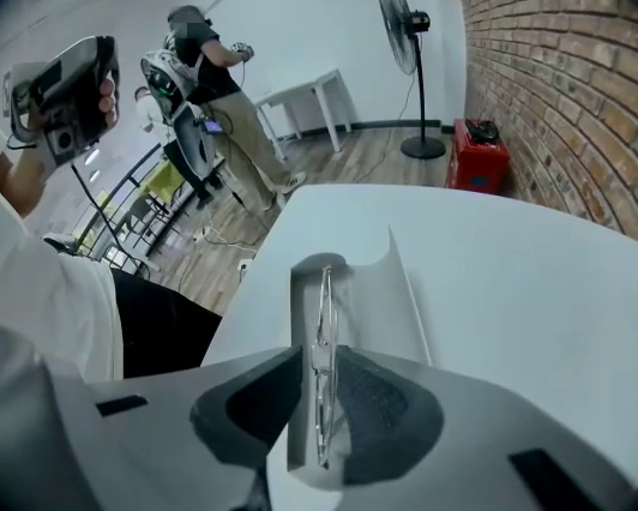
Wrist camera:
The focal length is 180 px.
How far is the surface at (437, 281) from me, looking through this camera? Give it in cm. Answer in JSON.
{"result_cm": 22.5}
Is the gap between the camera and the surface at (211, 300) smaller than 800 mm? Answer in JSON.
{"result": false}
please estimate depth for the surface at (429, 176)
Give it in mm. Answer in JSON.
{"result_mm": 1204}
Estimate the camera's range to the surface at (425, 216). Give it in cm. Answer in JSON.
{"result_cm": 28.4}
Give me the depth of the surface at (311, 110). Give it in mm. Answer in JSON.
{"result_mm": 1870}
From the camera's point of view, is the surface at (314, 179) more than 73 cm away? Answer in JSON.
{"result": true}
